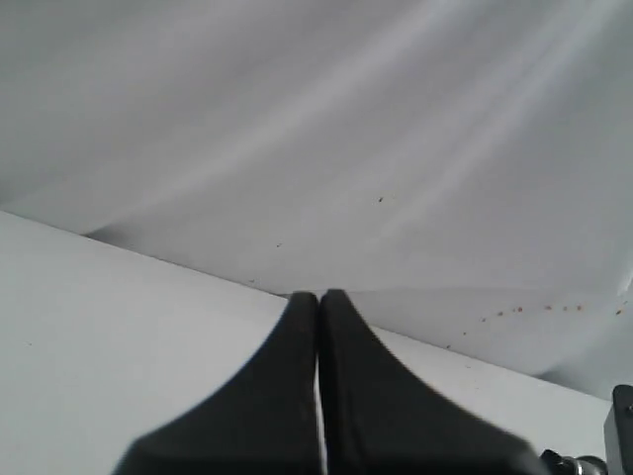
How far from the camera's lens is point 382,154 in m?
0.664

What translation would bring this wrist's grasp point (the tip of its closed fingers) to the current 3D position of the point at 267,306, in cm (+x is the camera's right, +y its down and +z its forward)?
(-7.0, 9.9, 58.4)

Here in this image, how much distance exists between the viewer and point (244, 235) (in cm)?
72.5

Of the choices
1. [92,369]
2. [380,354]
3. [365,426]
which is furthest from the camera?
[92,369]

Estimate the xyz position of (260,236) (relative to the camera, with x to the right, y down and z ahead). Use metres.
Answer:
(-0.081, 0.030, 0.725)

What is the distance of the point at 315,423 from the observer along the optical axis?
0.063 metres

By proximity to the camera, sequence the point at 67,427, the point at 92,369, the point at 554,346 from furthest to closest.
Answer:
the point at 554,346 > the point at 92,369 > the point at 67,427

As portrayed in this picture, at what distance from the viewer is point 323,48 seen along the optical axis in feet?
2.006

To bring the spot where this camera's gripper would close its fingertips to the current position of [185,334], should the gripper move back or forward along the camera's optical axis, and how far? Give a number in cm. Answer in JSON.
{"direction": "forward", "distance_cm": 44.7}

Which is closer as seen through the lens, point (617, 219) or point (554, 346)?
point (617, 219)

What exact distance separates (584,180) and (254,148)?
0.449 m

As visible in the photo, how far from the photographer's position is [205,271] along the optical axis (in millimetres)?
753

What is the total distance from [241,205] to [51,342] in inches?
11.98

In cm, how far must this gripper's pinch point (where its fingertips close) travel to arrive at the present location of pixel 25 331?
47.1

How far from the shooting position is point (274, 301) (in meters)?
0.725

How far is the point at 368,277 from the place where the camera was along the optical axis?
29.30 inches

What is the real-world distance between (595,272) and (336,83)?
469 millimetres

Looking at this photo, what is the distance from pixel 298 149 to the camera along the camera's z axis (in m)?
0.668

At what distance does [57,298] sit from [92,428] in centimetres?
20.5

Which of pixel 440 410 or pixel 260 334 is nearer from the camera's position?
pixel 440 410

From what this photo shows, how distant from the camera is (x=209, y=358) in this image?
0.538 meters

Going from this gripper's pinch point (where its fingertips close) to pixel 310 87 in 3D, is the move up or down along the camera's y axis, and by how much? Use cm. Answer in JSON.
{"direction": "up", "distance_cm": 19.8}

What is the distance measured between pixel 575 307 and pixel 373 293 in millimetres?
305

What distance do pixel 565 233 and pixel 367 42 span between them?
388mm

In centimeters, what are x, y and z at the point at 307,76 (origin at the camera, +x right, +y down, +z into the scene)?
(-1.0, -17.9, 62.6)

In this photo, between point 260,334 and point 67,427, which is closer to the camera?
point 67,427

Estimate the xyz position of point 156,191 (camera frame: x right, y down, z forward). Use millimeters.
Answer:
(-227, -35, 703)
